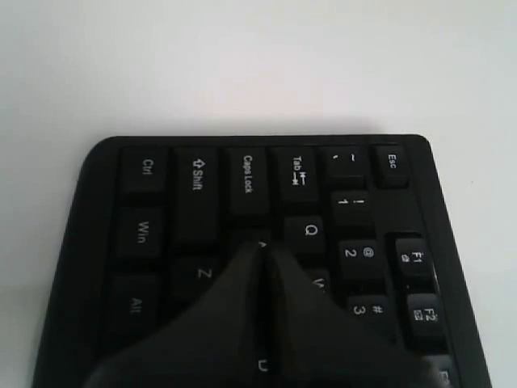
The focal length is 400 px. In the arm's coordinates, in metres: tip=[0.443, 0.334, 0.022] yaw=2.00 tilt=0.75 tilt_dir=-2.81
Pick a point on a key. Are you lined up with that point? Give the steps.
Key: at (196, 216)
Where the gripper would land if lowered straight down: (253, 298)
Error right in the image ≈ -0.022 m
Error up in the image ≈ 0.026 m
Image right, in the arm's axes = (cos(yaw), sin(yaw)) = (cos(2.00), sin(2.00)) = (-0.416, 0.909)
Image up, in the arm's axes = (-sin(yaw), cos(yaw)) = (-0.909, -0.416)
Move = error right × image right + error up × image up = -0.022 × (-0.416, 0.909) + 0.026 × (-0.909, -0.416) = (-0.014, -0.031) m
Goal = tip + move = (0.443, 0.334) + (-0.014, -0.031) = (0.429, 0.303) m
Distance to move = √((-0.014)² + (-0.031)²) = 0.034 m
Lined up (within 0.02 m)? 0.034 ≥ 0.02, so no
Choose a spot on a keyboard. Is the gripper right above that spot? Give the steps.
Keyboard: at (164, 210)
Where the gripper would land if lowered straight down: (253, 298)
Error right in the image ≈ -0.034 m
Error up in the image ≈ 0.027 m
Image right, in the arm's axes = (cos(yaw), sin(yaw)) = (cos(2.00), sin(2.00)) = (-0.416, 0.909)
Image up, in the arm's axes = (-sin(yaw), cos(yaw)) = (-0.909, -0.416)
Move = error right × image right + error up × image up = -0.034 × (-0.416, 0.909) + 0.027 × (-0.909, -0.416) = (-0.010, -0.042) m
Goal = tip + move = (0.443, 0.334) + (-0.010, -0.042) = (0.433, 0.292) m
Distance to move = √((-0.010)² + (-0.042)²) = 0.043 m
Lined up (within 0.02 m)? 0.043 ≥ 0.02, so no
